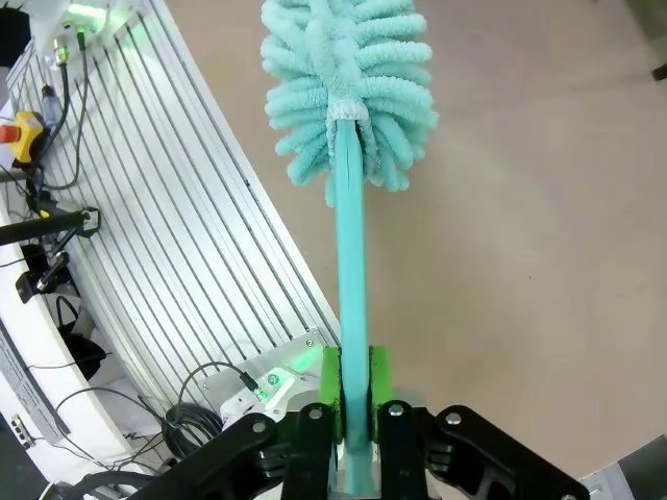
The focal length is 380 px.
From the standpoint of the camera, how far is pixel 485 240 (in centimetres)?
29.6

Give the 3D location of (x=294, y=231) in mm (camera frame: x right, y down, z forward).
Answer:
(-26, -27, 346)

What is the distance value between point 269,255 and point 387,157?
0.395 m

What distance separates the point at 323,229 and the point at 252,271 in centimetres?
22.7

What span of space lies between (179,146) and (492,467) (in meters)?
0.556

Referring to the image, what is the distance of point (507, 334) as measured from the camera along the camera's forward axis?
1.011ft

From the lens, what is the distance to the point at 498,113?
0.267 meters

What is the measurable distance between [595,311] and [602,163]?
0.129m

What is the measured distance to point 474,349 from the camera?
32.2cm

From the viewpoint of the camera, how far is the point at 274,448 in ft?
0.309

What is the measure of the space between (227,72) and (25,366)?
2.579ft

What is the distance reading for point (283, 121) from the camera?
0.444 ft

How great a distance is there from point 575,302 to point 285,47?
30.1cm

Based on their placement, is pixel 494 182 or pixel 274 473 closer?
pixel 274 473

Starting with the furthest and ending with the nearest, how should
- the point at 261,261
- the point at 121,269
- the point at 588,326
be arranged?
the point at 121,269
the point at 261,261
the point at 588,326

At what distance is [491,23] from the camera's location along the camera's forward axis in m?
0.247

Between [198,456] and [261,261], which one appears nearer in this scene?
[198,456]

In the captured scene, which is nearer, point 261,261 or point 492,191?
point 492,191

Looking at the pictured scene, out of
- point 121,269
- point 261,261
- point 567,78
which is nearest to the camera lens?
point 567,78

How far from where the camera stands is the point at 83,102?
561 mm

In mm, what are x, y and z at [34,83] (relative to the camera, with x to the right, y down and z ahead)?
(-633, -389, 595)

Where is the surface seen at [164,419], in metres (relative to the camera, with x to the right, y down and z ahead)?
(-0.303, 0.301, 0.640)

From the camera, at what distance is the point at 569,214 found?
26.5 centimetres
